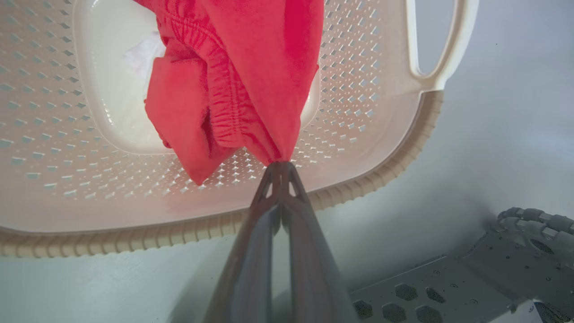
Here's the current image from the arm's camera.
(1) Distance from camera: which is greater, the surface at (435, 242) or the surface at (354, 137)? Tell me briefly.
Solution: Farther: the surface at (435, 242)
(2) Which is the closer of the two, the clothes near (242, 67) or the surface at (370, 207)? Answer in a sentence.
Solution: That would be the clothes near (242, 67).
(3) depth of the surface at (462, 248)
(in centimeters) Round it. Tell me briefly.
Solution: Somewhere near 39 centimeters.
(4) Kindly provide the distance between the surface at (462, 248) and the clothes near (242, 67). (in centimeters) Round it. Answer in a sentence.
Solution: My estimate is 48 centimeters.
